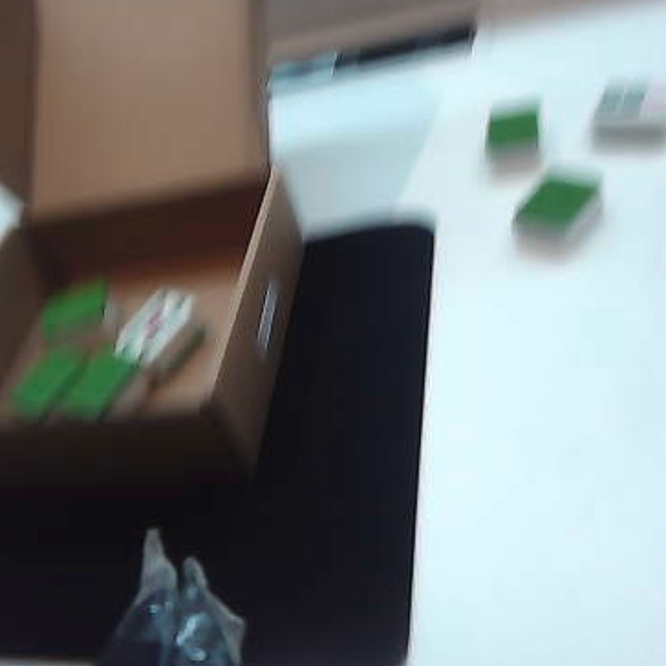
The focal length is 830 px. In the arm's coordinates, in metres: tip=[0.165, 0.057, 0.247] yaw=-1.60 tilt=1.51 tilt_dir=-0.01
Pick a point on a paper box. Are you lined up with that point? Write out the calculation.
Paper box: pixel (253, 341)
Where the gripper would land if lowered straight down: below the image
Offset right in the image ≈ -0.063 m
Offset up in the image ≈ 0.274 m
Image right, in the arm's axes = (cos(yaw), sin(yaw)) = (cos(-1.60), sin(-1.60)) = (-0.029, -1.000)
Image up, in the arm's axes = (-sin(yaw), cos(yaw)) = (1.000, -0.029)
Move = offset right × image right + offset up × image up = -0.063 × (-0.029, -1.000) + 0.274 × (1.000, -0.029) = (0.276, 0.055) m
Target = tip + move = (0.165, 0.057) + (0.276, 0.055) = (0.441, 0.112) m
Length of the move = √(0.276² + 0.055²) = 0.281 m
Lined up (within 0.02 m)? 0.281 ≥ 0.02, so no
